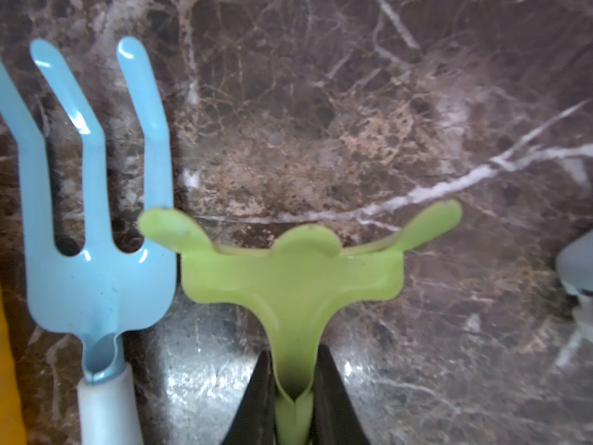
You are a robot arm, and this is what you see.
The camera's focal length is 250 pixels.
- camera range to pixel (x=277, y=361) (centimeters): 9
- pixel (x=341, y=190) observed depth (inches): 4
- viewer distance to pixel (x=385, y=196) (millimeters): 110
